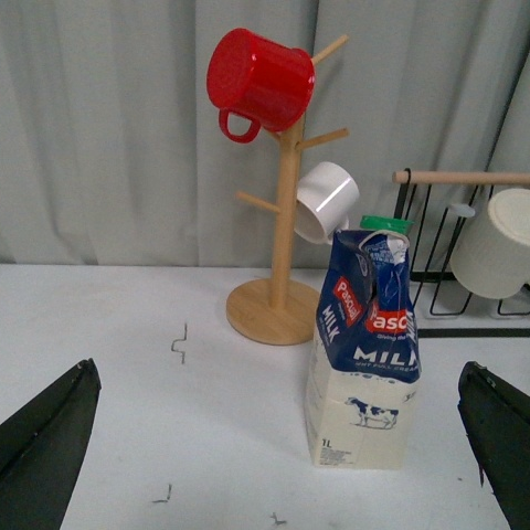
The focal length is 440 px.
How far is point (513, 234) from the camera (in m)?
0.413
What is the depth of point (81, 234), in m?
0.595
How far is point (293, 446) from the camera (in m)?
0.377
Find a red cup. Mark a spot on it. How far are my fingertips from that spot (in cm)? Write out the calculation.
Where the fingertips would meet: at (269, 364), depth ≈ 10.2 cm
Red cup: at (258, 80), depth ≈ 34.9 cm
Forward = object depth - fingertip depth = 34.9 - 10.2 = 24.7 cm
Right of the fingertips ≈ 1.4 cm
Down from the fingertips ≈ -17.4 cm
Straight-line distance = sqrt(forward^2 + right^2 + down^2) = sqrt(24.7^2 + 1.4^2 + (-17.4)^2) = 30.2 cm
